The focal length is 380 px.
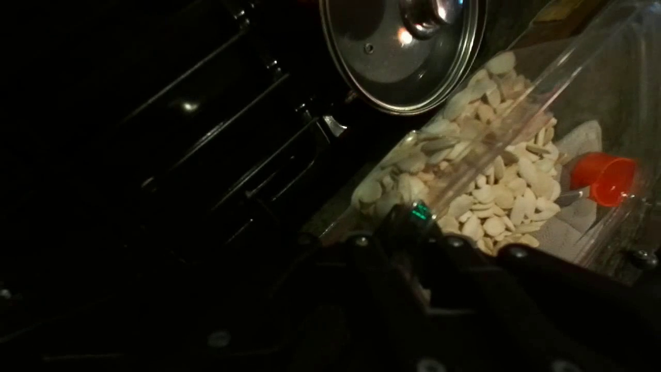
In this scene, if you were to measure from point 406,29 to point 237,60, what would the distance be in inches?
7.41

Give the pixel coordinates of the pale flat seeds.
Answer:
(496,221)

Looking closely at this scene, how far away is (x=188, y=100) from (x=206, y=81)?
0.076 ft

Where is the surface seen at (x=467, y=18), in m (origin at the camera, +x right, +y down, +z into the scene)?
(0.150, -0.188, 0.423)

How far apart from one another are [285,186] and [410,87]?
174 mm

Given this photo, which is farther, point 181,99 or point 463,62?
point 463,62

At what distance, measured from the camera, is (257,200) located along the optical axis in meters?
0.395

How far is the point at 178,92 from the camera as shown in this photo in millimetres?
326

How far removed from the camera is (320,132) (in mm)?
413

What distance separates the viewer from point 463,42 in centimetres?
42.6

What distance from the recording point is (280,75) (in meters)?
0.365

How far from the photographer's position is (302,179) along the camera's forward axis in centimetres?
42.2

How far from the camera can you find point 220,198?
37.4 cm

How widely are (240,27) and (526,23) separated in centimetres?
45.7

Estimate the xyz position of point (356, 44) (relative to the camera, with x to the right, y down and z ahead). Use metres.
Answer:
(0.023, -0.144, 0.381)

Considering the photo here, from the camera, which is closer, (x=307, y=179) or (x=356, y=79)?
(x=356, y=79)

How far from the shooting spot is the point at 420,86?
41.4cm
